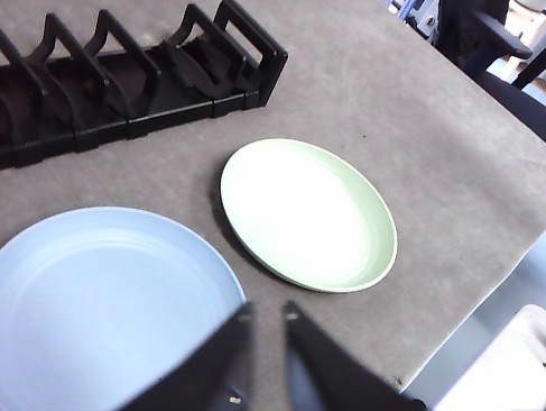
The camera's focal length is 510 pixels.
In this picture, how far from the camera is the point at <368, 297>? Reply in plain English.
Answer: The point at <368, 297> appears at a camera distance of 0.513 m.
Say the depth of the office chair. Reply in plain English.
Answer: The office chair lies at roughly 1.489 m from the camera.
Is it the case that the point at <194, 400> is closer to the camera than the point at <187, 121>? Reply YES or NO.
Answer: YES.
